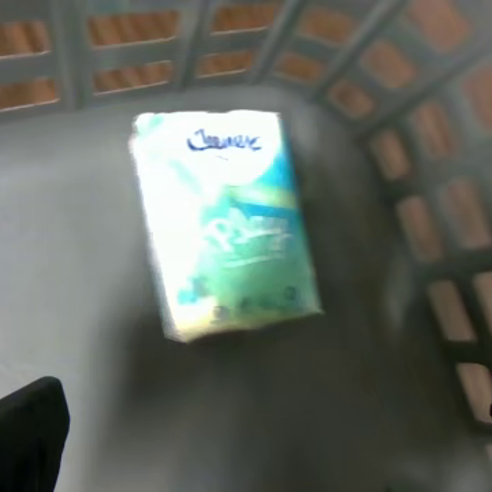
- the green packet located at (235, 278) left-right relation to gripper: left
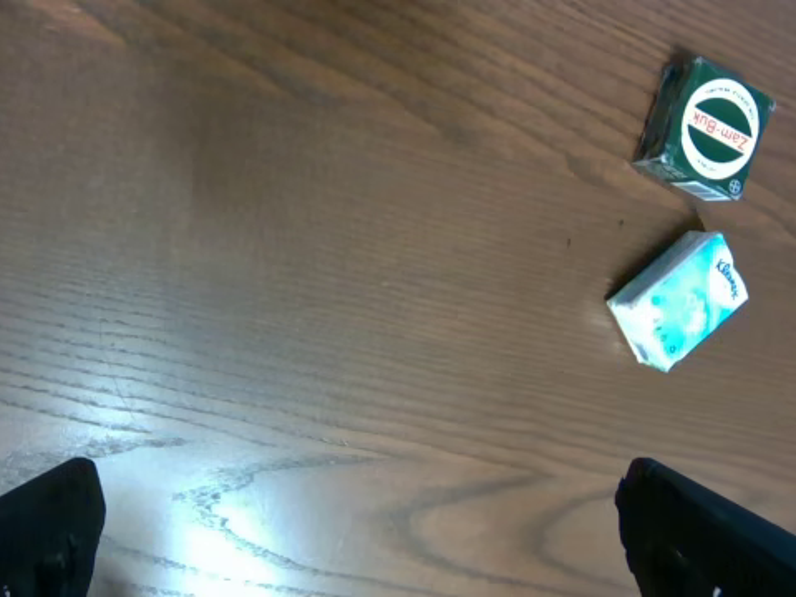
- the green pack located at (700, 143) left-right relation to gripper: right
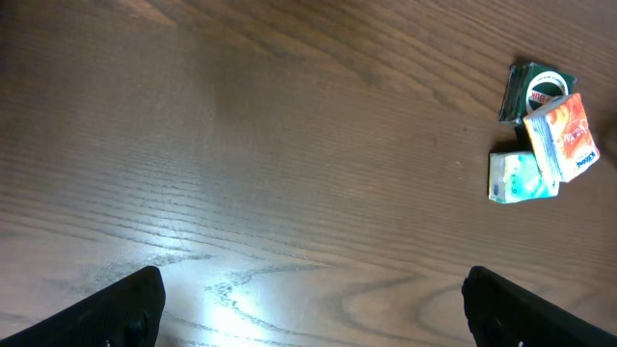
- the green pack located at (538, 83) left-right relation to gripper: right
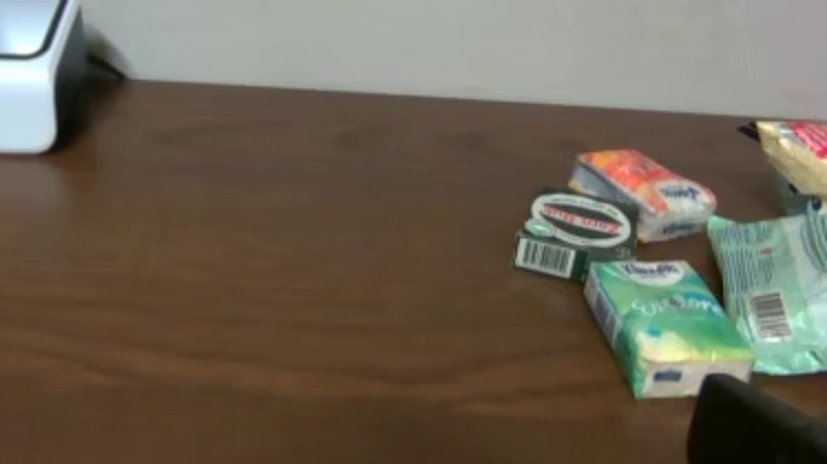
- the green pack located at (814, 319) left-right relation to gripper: right
